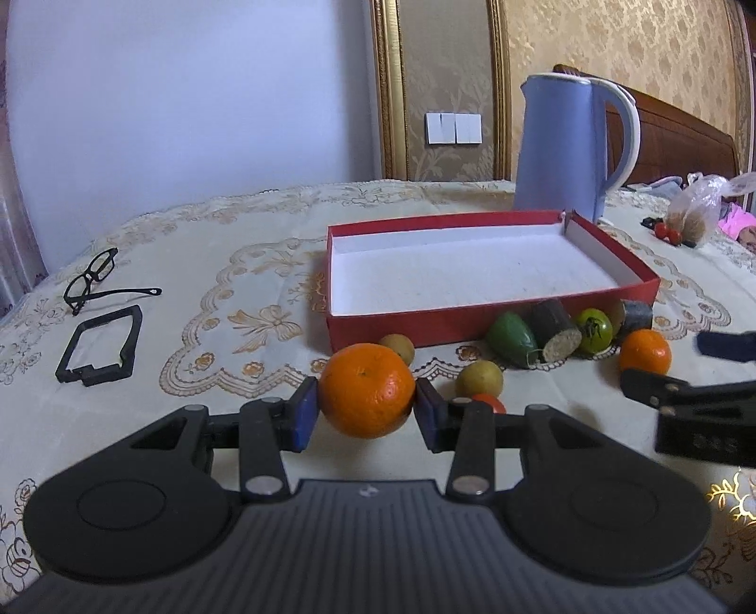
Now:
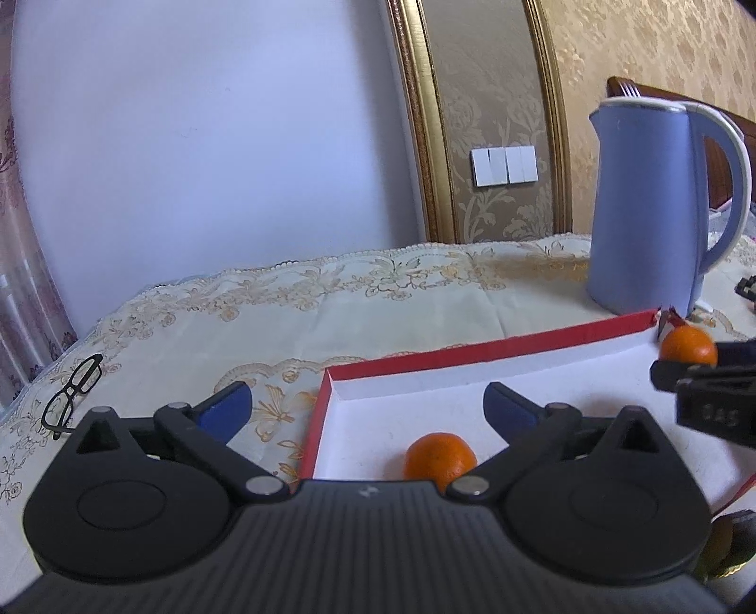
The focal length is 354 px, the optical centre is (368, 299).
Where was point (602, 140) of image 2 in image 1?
[527, 102]
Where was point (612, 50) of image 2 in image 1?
[561, 42]
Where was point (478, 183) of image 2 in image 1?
[430, 141]
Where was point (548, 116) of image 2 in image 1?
[495, 92]
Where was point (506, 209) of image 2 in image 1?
[452, 165]
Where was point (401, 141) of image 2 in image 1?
[366, 102]
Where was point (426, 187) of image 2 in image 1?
[386, 141]
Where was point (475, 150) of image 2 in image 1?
[429, 113]
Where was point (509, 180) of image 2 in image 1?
[456, 140]
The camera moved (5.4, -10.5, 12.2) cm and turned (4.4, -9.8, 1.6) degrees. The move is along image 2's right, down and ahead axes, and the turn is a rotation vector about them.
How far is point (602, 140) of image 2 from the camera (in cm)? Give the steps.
Match in image 1: (527, 102)
Lens distortion: too large to triangulate
Depth by eye ≈ 28.7 cm
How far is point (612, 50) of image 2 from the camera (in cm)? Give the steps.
Match in image 1: (561, 42)
Lens distortion: too large to triangulate
Depth by eye ≈ 66.1 cm
